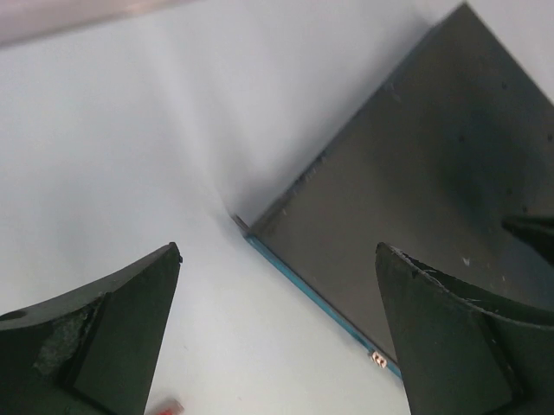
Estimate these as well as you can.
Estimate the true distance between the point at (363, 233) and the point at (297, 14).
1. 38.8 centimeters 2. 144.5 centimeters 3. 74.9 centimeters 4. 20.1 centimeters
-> 4.
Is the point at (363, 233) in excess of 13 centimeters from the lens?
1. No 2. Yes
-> 2.
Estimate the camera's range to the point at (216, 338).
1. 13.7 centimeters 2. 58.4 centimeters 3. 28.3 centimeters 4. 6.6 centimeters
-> 3.
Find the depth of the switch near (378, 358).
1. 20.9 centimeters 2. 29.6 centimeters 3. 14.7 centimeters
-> 2.
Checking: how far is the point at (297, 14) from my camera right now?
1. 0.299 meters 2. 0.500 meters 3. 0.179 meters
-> 1.
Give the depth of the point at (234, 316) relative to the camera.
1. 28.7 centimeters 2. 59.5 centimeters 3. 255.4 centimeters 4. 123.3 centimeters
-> 1.
